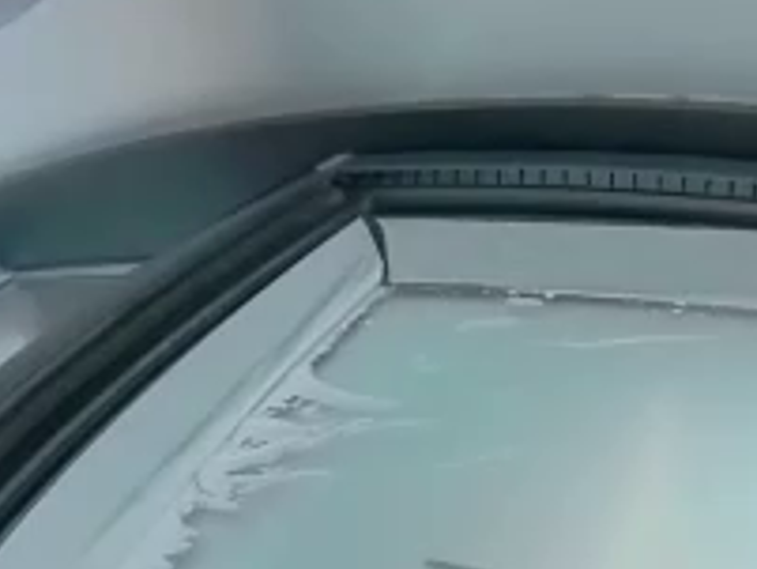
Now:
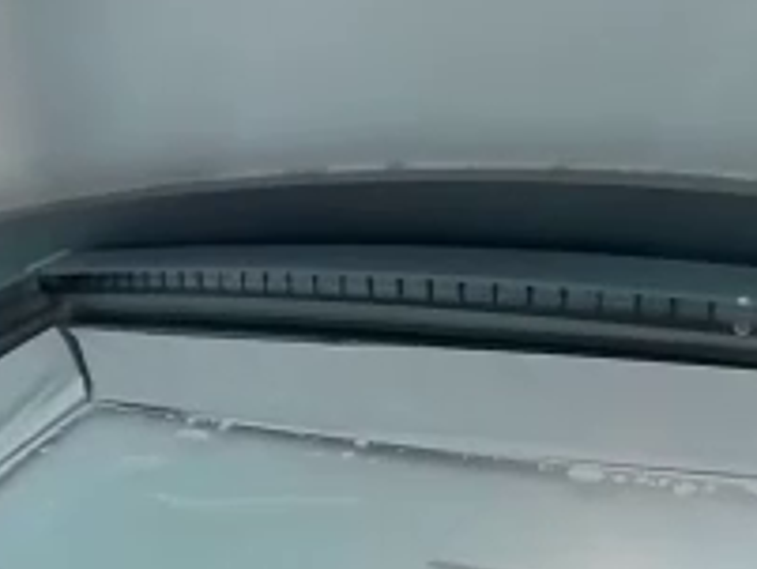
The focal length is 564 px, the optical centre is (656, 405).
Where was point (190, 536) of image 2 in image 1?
[590, 362]
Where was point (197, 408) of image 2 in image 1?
[518, 281]
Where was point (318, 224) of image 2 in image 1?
[634, 137]
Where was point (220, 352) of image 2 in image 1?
[562, 232]
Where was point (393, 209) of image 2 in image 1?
[702, 129]
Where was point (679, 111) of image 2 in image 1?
out of view
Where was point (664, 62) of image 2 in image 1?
out of view
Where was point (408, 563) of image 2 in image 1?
out of view
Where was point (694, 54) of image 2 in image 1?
out of view
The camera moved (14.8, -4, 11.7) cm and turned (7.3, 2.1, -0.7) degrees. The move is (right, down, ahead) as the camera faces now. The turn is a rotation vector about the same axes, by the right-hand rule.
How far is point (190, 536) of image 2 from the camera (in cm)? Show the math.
In image 1: (590, 362)
Lens distortion: too large to triangulate
Depth: about 19.6 cm
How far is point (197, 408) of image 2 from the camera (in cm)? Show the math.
In image 1: (518, 281)
Lens distortion: too large to triangulate
Depth: about 26.6 cm
